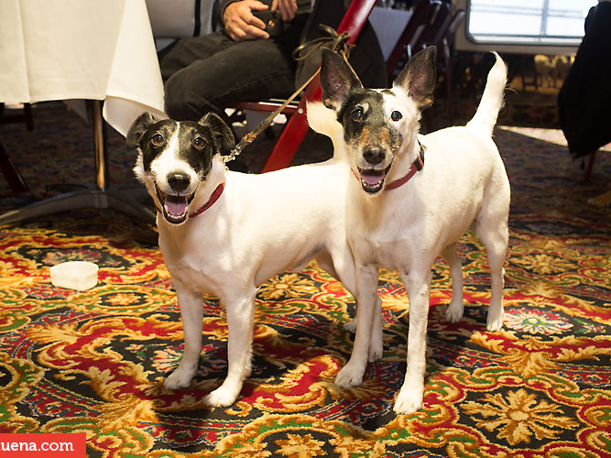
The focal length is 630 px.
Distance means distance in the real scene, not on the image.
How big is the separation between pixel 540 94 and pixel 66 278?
17.9 feet

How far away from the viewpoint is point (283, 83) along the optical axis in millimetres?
2491

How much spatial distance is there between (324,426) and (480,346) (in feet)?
2.31

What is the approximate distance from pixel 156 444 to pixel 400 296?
1239 millimetres

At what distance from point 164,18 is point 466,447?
2168 millimetres

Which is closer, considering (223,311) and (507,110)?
(223,311)

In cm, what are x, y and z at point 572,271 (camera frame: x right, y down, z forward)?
(119, 19, 278)

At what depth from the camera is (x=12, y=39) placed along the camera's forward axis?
2.34 m

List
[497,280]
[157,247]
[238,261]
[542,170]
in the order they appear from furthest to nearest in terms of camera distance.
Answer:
[542,170] > [157,247] > [497,280] > [238,261]

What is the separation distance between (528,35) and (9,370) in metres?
6.43

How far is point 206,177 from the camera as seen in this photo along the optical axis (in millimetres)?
1551

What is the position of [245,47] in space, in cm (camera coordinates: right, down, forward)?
(-24, -72, 247)

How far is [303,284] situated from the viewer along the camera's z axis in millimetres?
2612

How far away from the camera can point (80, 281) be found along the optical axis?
8.16 feet

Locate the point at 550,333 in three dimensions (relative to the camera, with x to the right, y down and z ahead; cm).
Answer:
(85, 36, 217)

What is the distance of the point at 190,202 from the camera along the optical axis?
1531 millimetres

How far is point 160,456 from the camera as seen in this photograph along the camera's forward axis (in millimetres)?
1507

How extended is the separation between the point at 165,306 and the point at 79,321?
0.31 meters

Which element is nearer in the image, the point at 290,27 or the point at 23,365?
the point at 23,365

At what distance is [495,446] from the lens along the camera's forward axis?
5.07ft

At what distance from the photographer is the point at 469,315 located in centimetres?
232

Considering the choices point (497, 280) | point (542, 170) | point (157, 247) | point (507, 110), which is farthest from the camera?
point (507, 110)

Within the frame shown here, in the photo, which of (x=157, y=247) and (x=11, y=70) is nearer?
(x=11, y=70)
